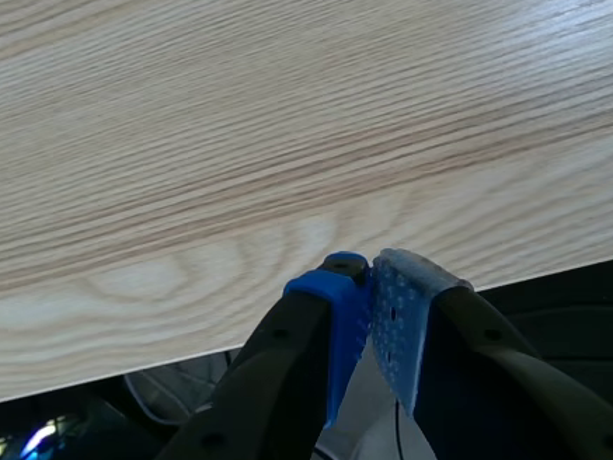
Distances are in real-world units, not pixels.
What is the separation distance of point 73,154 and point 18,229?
0.033 m

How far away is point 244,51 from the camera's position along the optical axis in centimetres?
18.5

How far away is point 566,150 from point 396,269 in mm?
85

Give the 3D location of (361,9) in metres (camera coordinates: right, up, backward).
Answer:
(0.017, 0.070, -0.176)

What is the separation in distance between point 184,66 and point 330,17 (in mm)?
52

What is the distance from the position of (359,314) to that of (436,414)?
0.025 m

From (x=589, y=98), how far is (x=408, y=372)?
10.7cm

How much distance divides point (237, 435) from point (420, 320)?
0.043 metres

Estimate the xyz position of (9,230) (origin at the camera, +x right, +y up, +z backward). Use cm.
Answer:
(-10.6, 0.0, -20.0)

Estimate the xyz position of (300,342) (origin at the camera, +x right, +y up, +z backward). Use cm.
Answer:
(-0.1, -1.7, -8.4)

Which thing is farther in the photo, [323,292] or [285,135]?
[285,135]

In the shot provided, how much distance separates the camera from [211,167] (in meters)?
0.184

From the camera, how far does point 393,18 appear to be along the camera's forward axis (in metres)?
0.174

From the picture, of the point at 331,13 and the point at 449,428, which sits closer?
the point at 449,428

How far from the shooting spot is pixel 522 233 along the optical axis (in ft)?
0.520

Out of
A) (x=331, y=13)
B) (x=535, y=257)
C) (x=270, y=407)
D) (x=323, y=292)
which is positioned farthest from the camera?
(x=331, y=13)

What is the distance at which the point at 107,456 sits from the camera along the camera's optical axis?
868mm

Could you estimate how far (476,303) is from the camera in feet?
0.295

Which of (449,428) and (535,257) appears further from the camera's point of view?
(535,257)

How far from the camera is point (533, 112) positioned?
161 millimetres

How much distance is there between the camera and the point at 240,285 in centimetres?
17.7

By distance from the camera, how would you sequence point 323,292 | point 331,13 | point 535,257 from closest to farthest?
1. point 323,292
2. point 535,257
3. point 331,13

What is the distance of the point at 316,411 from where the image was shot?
0.097m
